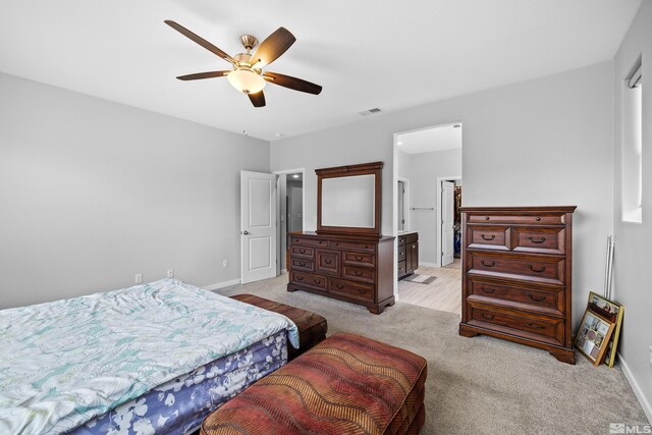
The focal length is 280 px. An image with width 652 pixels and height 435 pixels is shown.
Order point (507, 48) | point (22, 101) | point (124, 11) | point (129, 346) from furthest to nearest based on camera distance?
point (22, 101) → point (507, 48) → point (124, 11) → point (129, 346)

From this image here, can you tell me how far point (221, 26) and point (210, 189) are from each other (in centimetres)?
287

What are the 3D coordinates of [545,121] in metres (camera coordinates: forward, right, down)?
(2.90, 2.26, -0.99)

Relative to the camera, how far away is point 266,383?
1.42m

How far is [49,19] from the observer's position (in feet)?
6.84

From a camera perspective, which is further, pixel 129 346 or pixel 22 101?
pixel 22 101

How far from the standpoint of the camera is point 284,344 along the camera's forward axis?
1.94m

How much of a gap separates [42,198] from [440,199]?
6.83 m

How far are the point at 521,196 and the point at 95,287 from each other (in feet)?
16.7

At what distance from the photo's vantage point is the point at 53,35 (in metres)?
2.26

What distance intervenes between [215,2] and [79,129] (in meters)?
2.64

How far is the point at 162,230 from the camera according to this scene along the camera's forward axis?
4.08m

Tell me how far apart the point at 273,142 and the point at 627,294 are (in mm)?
5206

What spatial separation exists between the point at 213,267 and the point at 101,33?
3343 millimetres

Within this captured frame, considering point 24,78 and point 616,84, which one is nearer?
point 616,84

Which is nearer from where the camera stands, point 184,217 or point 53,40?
point 53,40

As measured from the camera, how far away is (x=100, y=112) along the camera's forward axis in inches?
137

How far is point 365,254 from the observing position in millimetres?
3721

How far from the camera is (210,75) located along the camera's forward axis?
2.28 m

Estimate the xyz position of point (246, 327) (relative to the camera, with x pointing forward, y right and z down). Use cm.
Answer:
(178, -51, 70)

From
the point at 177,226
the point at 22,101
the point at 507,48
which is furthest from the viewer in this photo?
the point at 177,226

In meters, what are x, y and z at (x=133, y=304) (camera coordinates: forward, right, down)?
(2.22, -1.51, 0.68)

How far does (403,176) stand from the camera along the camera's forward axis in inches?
263
